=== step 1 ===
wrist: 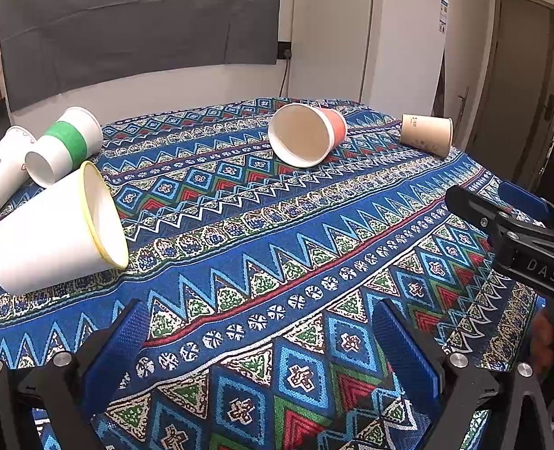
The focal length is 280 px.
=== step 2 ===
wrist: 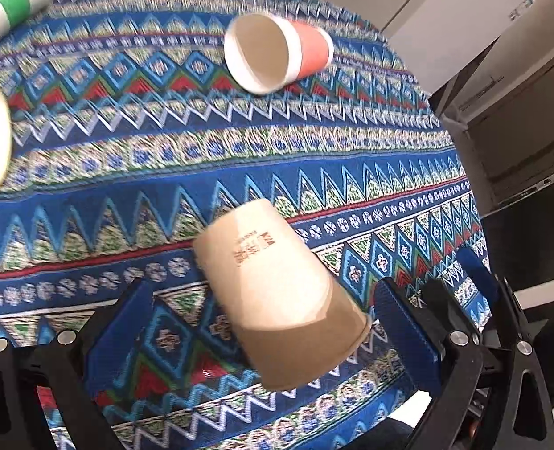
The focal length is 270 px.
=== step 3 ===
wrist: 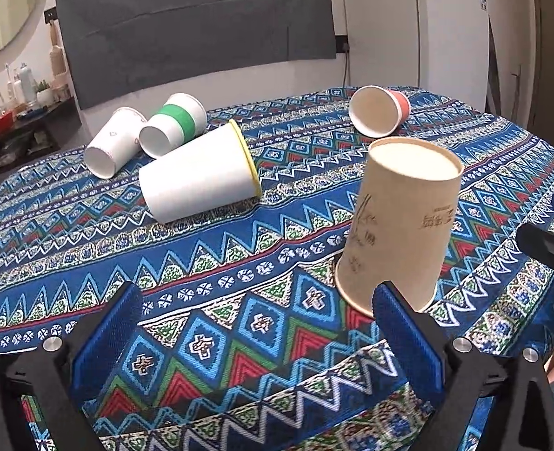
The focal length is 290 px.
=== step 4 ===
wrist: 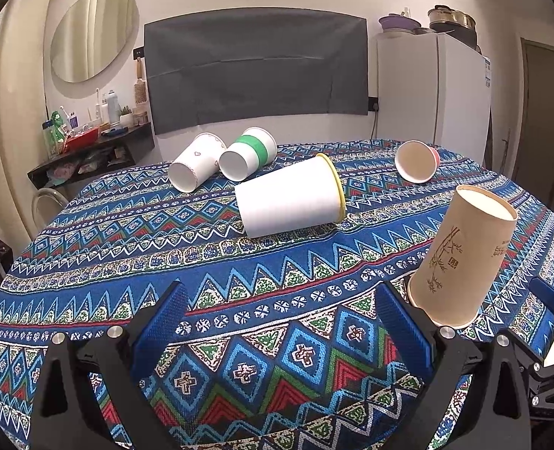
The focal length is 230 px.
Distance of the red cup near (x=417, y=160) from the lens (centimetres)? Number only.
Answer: 33.0
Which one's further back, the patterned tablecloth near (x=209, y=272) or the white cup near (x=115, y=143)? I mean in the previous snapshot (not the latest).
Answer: white cup
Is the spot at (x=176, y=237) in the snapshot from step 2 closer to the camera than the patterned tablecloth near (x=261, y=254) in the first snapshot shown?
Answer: Yes.
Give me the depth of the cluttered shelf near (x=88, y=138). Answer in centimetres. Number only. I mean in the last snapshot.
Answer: 71.9
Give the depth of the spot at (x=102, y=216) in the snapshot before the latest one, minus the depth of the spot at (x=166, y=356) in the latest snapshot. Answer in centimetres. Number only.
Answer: 13.6
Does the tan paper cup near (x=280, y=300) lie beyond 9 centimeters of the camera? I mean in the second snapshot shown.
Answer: Yes.
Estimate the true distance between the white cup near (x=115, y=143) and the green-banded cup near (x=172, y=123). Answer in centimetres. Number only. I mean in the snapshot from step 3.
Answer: 8.2
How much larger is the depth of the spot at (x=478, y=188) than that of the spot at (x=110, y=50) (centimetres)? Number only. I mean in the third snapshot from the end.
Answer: 181.6
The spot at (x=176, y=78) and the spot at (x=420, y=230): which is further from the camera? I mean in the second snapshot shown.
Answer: spot at (x=420, y=230)
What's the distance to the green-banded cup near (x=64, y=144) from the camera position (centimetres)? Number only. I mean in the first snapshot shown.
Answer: 23.4
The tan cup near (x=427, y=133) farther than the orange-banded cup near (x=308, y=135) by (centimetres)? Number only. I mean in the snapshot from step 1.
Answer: 9.3
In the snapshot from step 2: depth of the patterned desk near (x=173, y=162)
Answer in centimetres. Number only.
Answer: 17.3
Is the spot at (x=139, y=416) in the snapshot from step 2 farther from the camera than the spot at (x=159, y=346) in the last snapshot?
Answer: Yes.
